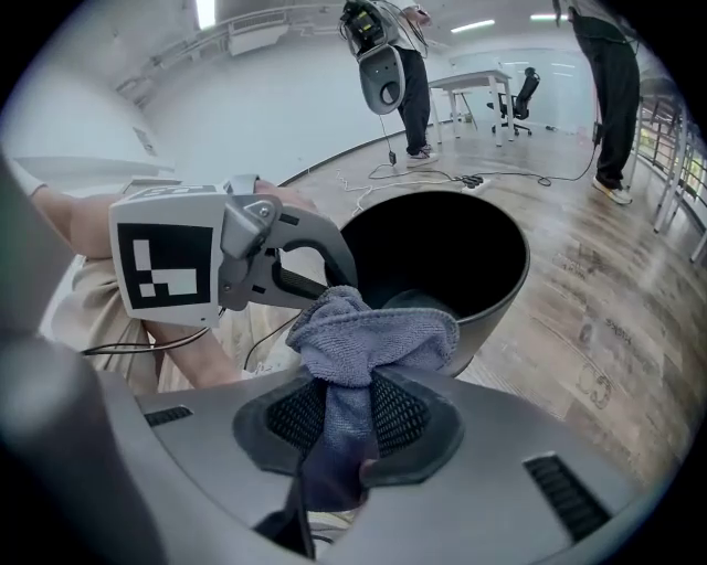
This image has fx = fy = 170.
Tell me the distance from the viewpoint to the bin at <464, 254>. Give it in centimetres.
The depth is 21.6 centimetres.
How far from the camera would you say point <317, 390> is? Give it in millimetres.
Point <317, 390> sits about 85 millimetres away.
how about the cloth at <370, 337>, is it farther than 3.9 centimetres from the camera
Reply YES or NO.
YES
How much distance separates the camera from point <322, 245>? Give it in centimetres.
Its depth is about 14.7 centimetres.
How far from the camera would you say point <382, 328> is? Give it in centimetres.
It's about 9.4 centimetres away.
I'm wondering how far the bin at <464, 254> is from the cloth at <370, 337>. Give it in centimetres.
The distance is about 20.9 centimetres.
